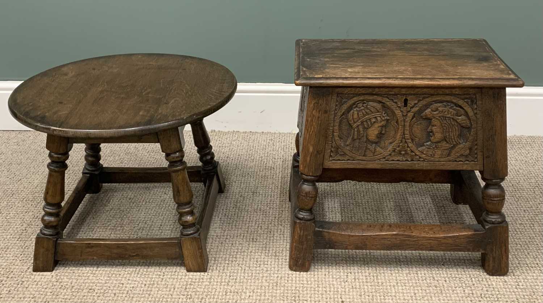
The turned wooden leg seen at 495,181 has a depth from the camera of 1.7 meters.
The rectangular lid has a depth from the camera of 1.7 meters.
The wooden stretcher rail seen at 400,237 has a depth from the camera of 1.8 meters.
The round wooden tabletop has a depth from the camera of 1.8 meters.
The true length of the turned wooden leg seen at 495,181, not its pixel size, is 0.4 meters.
The maximum extent of the wooden stretcher rail seen at 400,237 is roughly 0.4 meters.
